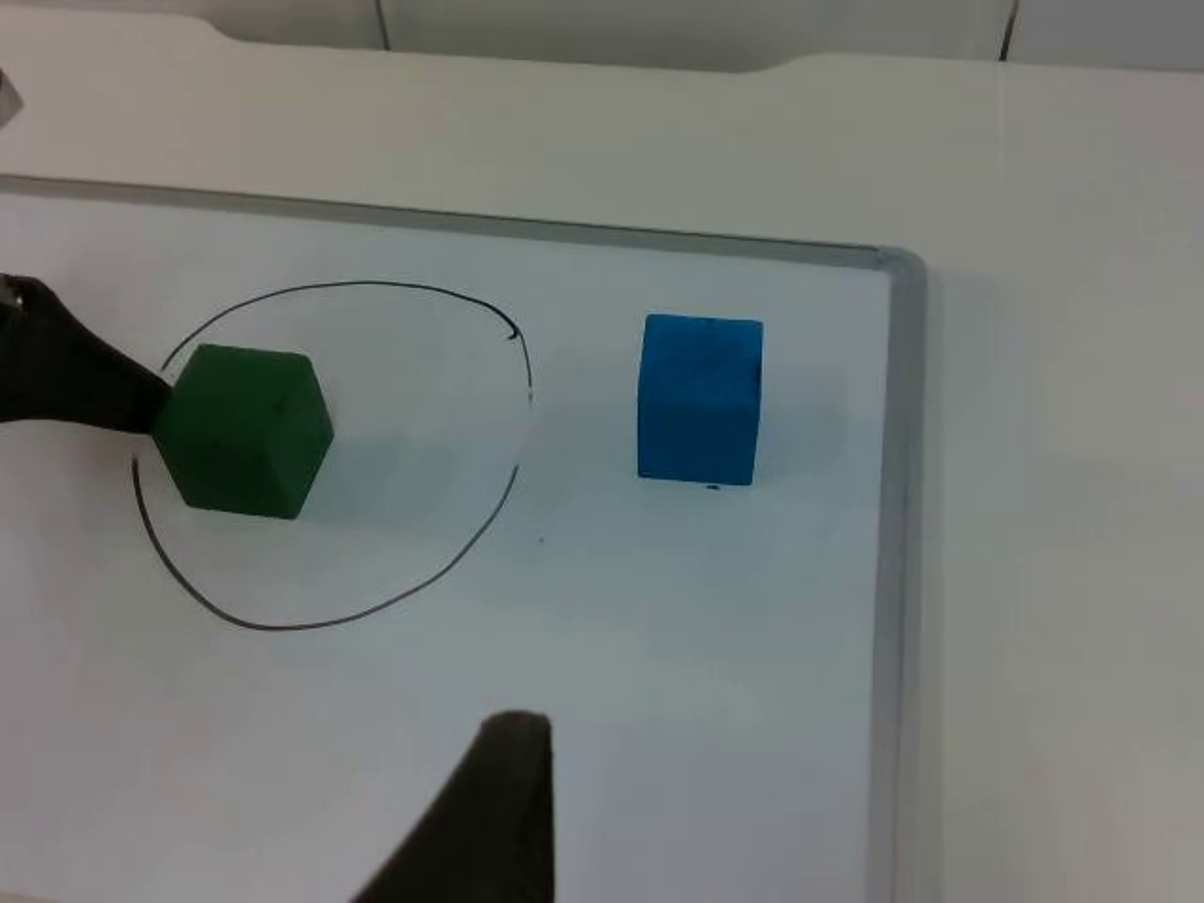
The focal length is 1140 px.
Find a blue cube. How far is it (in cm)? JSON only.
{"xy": [702, 401], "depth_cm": 44.3}
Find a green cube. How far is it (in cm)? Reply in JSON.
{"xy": [243, 429], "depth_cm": 44.3}
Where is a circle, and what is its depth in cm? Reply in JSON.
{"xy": [283, 619], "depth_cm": 44.6}
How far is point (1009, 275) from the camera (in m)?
0.565
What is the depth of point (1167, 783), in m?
0.390
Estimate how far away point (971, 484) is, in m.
0.479
